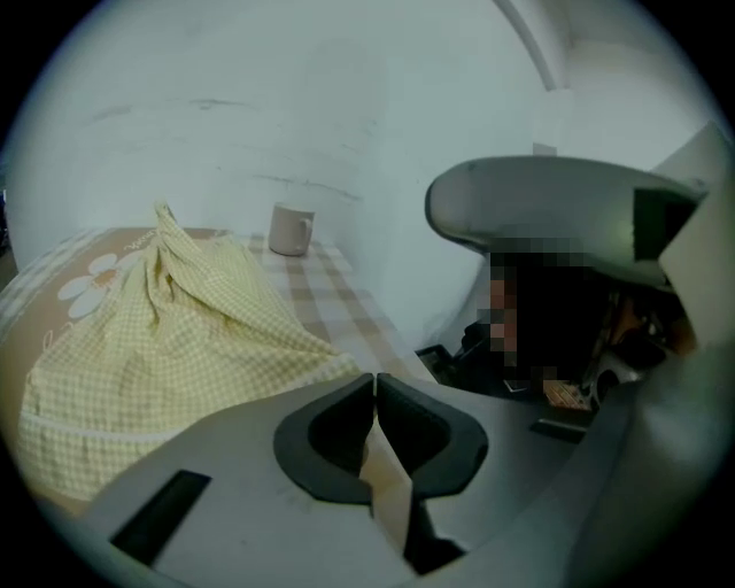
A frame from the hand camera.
How much distance lies between the spot at pixel x=409, y=236 and the spot at pixel x=325, y=215, point to point?
Options: 301 millimeters | 162 millimeters | 87 millimeters | 561 millimeters
301 millimeters
How much distance lies between the spot at pixel x=422, y=252 and the spot at pixel x=474, y=396, point to point?
Options: 643 millimeters | 3875 millimeters | 2129 millimeters | 1170 millimeters
643 millimeters
How much distance lies between the spot at pixel x=442, y=397 and the spot at pixel x=316, y=247, point to point?
Options: 722 millimeters | 407 millimeters
407 millimeters
In this picture, how far from the camera is the spot at pixel x=316, y=247?
Options: 251 millimeters | 1063 millimeters | 406 millimeters | 657 millimeters
406 millimeters
quick q: the spot at pixel x=418, y=249 under 300 millimeters from the cam?
Options: No | Yes
No
Could you estimate how far the spot at pixel x=325, y=215 is from the camera?
Options: 1388 millimeters | 770 millimeters | 427 millimeters | 237 millimeters
427 millimeters
what is distance of the spot at pixel x=422, y=252 to the camera
Options: 349 millimeters | 1236 millimeters | 185 millimeters | 657 millimeters
657 millimeters
Checking: how far is the spot at pixel x=409, y=236 from my camera right now?
Options: 587 millimeters | 1240 millimeters
587 millimeters
